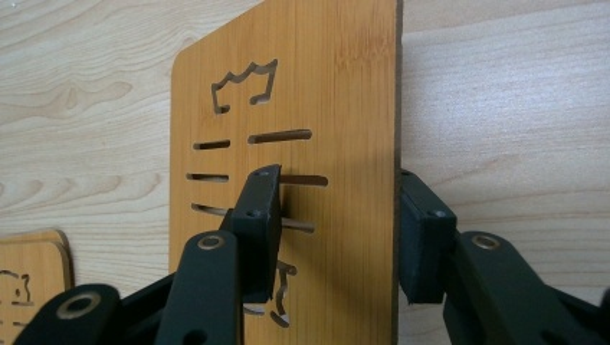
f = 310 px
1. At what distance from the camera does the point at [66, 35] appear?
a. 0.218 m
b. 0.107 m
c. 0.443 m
a
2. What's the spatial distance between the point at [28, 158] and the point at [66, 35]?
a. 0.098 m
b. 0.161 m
a
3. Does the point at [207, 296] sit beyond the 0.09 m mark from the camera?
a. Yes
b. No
b
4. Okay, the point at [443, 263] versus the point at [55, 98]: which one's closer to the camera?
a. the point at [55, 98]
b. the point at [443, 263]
b
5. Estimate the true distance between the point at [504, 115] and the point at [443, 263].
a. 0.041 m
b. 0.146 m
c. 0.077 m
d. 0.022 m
c
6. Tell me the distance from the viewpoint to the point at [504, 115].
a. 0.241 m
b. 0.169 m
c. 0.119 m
c
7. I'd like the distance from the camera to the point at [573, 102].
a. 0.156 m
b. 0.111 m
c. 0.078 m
b
